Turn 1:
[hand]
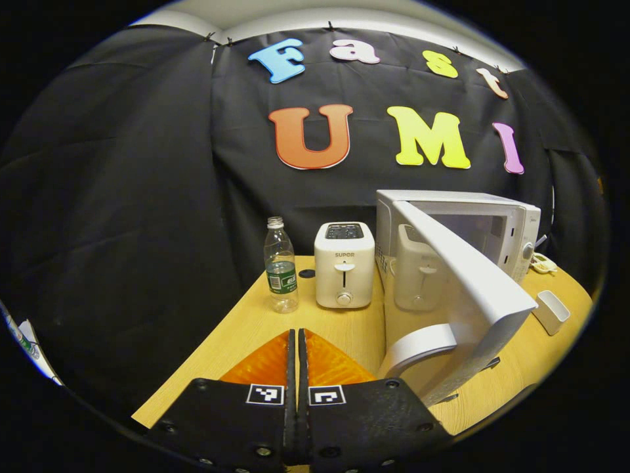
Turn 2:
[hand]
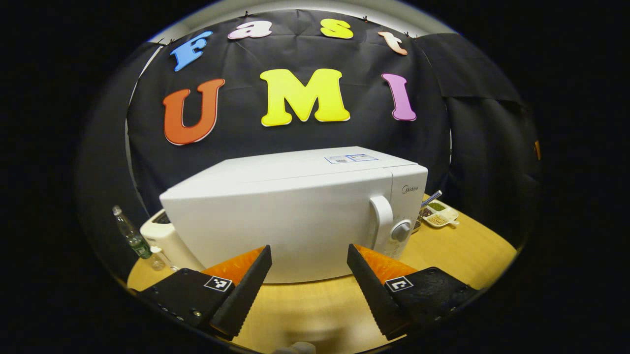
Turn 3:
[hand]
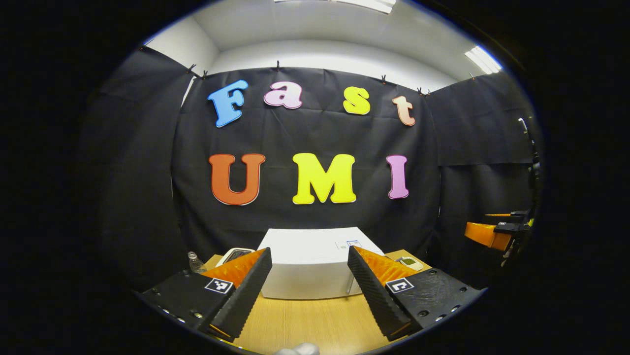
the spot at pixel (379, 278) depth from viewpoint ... 7.8 centimetres
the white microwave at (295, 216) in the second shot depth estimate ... 18.1 centimetres
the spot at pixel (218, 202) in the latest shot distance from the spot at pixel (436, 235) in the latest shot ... 138.8 centimetres
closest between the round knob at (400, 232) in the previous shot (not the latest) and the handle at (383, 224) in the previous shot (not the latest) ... the handle
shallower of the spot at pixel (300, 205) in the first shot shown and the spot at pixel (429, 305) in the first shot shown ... the spot at pixel (429, 305) in the first shot shown
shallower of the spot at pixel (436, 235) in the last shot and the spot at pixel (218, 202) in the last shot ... the spot at pixel (218, 202) in the last shot
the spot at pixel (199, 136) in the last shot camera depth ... 66.2 centimetres
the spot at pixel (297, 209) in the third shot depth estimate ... 78.0 centimetres
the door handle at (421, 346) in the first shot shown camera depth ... 8.3 centimetres
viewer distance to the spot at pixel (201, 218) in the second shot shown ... 16.2 centimetres
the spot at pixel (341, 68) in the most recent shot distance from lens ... 81.7 centimetres
